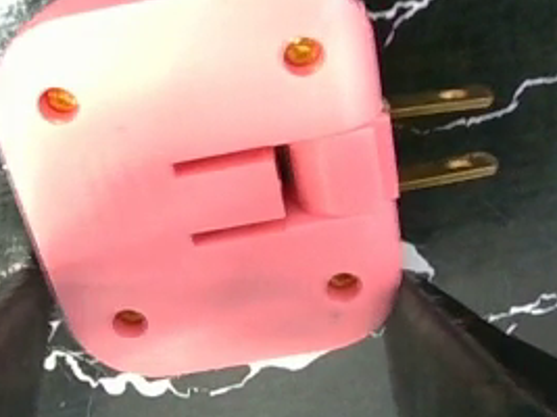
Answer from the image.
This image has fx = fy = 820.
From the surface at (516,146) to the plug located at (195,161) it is 5.6 cm.
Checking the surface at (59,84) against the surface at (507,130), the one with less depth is the surface at (59,84).
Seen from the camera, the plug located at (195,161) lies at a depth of 12.3 cm.
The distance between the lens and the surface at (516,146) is 14.1 cm.
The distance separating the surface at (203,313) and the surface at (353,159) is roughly 3.6 cm.
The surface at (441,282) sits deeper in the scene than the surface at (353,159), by 3.2 cm.
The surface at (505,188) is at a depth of 14.5 cm.
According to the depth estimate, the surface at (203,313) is 13.4 cm from the camera.
